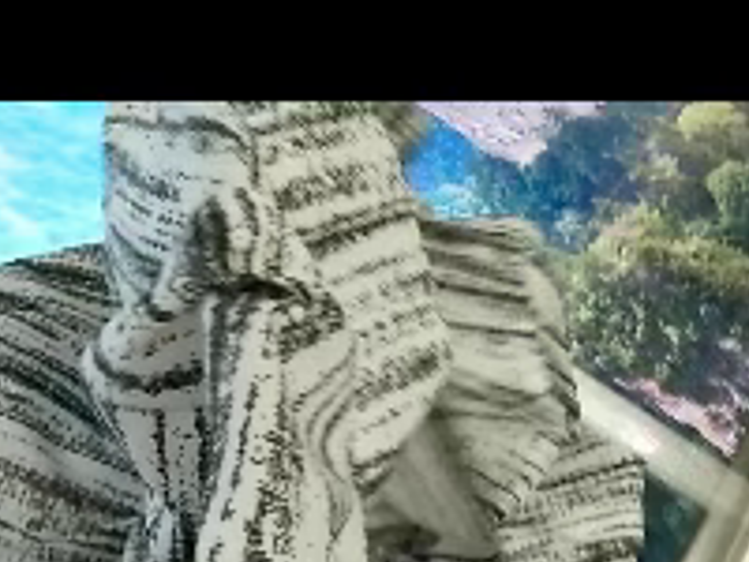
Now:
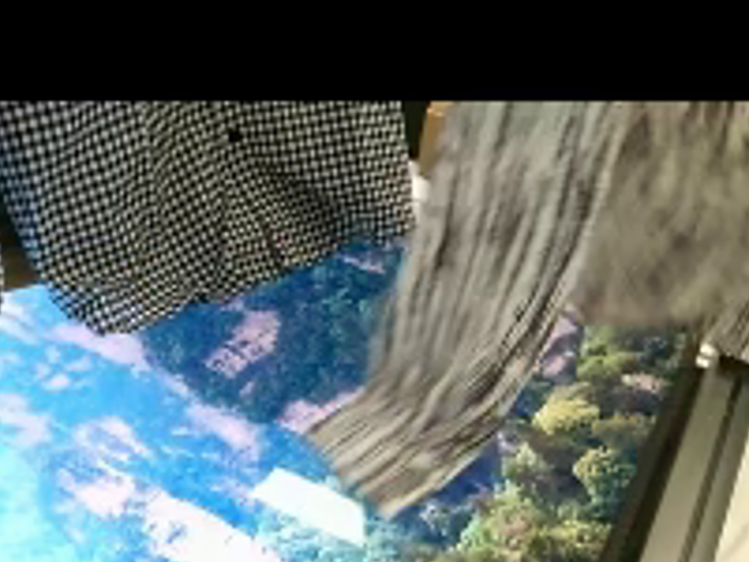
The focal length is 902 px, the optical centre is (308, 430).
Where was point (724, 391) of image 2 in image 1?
out of view
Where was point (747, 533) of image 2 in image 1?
out of view
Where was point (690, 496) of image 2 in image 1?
out of view
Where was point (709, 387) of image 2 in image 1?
out of view
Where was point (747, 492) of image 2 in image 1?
out of view
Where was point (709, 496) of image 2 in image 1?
out of view
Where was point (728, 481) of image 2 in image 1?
out of view
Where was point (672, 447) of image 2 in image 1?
out of view
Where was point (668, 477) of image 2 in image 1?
out of view
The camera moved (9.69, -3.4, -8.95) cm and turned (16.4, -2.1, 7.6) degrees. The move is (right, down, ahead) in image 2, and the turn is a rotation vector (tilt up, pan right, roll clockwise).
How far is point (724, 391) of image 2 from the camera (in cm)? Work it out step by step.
In image 1: out of view, so can't triangulate
Depth by eye ≈ 62.9 cm
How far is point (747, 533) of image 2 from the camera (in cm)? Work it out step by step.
In image 1: out of view, so can't triangulate
Depth by eye ≈ 55.6 cm
